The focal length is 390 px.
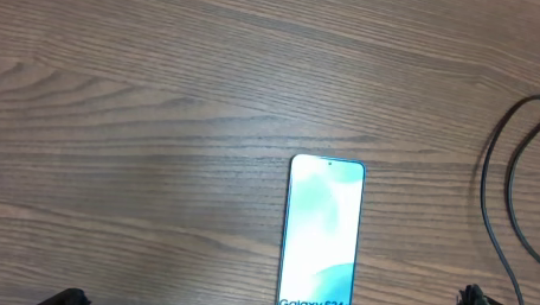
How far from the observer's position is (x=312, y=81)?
1.267ft

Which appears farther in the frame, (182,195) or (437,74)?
(437,74)

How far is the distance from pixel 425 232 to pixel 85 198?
13.28 inches

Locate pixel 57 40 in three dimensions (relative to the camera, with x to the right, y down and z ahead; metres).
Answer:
(-0.187, -0.098, 0.348)

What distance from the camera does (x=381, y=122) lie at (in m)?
0.40

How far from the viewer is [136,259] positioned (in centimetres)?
35.0

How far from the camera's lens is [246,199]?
36.9 centimetres

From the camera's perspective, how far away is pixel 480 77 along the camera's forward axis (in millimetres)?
420

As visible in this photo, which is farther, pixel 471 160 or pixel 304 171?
pixel 471 160

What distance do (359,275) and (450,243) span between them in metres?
0.11

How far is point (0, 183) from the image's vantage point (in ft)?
1.10

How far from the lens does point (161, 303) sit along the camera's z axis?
351mm

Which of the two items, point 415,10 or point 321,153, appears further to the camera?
point 415,10

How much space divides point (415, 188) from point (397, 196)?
22 millimetres

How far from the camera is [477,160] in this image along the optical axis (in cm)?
41.5

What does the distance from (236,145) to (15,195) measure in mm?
197

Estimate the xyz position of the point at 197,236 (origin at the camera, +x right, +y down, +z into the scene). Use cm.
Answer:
(-6.8, 7.9, 36.0)

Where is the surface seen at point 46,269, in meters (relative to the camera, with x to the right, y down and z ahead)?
(-0.197, 0.104, 0.336)

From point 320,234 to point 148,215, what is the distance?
0.16 meters

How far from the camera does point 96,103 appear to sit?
13.81 inches

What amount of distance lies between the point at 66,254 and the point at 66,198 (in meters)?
0.05
